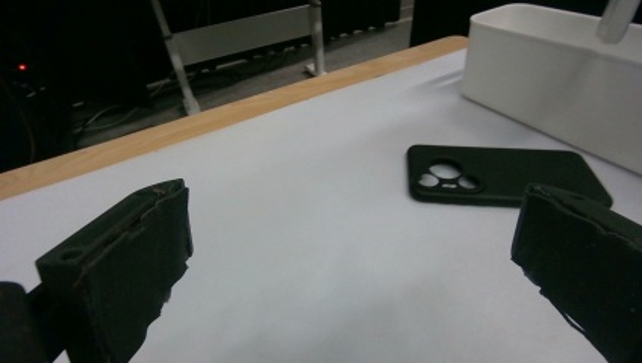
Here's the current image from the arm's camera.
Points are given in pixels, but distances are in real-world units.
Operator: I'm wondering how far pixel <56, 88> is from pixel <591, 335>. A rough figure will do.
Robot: approx. 2.17 m
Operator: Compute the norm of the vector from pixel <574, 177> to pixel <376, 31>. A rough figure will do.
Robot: approx. 2.54 m
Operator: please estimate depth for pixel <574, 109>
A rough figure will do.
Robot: approx. 0.32 m
